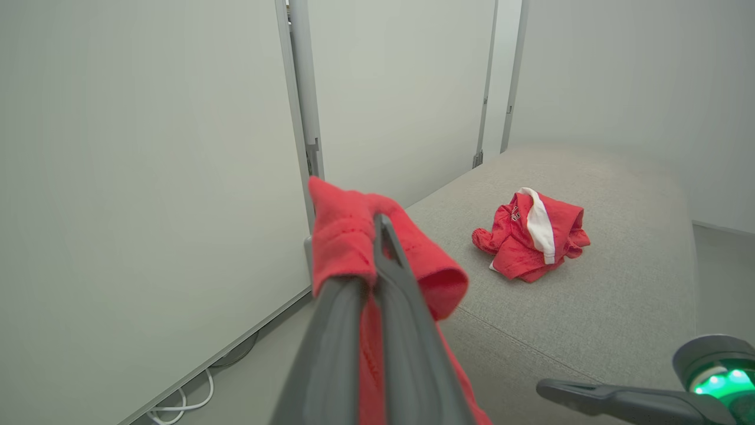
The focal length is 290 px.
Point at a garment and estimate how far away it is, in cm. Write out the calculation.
Pixel: (538, 235)
Edges: (495, 270), (570, 204)
Size in the image = √((570 - 495)² + (270 - 204)²) = 100 px
Physical size ≈ 15.2 cm
Distance from the camera = focal length · physical size / size in the image = 290 · 15.2 / 100 = 44.1 cm
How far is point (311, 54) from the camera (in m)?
0.66
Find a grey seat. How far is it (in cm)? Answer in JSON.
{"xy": [593, 325], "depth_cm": 36.3}
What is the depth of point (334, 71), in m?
0.71
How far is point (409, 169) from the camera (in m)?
1.11
